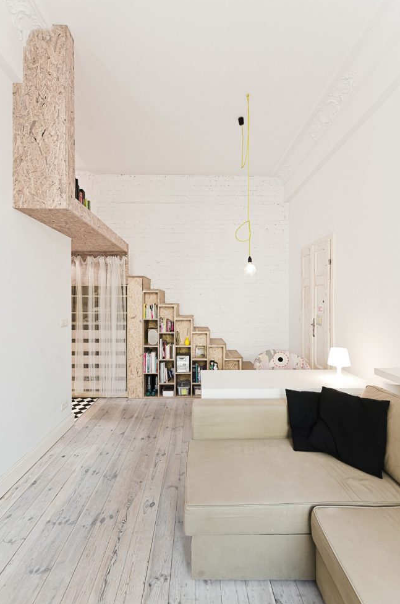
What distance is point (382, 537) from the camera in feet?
4.03

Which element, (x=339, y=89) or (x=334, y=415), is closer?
(x=334, y=415)

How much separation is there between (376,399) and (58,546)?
2.00m

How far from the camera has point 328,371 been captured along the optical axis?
2.94 metres

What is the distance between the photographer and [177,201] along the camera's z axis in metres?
4.96

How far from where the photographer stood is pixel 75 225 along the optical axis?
9.53 feet

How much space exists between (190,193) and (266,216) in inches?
49.9

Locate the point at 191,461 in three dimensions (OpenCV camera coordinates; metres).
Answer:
(-0.05, 0.92, 1.82)

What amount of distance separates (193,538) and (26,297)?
2.12 meters

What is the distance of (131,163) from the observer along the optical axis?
4.55m

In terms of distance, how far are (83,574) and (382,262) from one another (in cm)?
273

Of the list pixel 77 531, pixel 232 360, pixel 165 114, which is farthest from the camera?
pixel 232 360

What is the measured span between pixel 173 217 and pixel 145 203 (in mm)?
490

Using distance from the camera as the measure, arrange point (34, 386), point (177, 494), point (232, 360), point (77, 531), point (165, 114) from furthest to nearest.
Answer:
point (232, 360) → point (165, 114) → point (34, 386) → point (177, 494) → point (77, 531)

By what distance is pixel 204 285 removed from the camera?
16.3 ft

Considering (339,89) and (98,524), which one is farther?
(339,89)

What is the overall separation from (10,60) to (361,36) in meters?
2.53

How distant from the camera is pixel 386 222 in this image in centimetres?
239

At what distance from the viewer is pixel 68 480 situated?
2383mm

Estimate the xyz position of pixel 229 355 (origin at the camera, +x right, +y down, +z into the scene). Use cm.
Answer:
(43, 78, 464)

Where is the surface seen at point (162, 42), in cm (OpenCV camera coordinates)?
(-29, -199, 242)

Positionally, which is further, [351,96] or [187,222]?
[187,222]

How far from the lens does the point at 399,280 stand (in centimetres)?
226
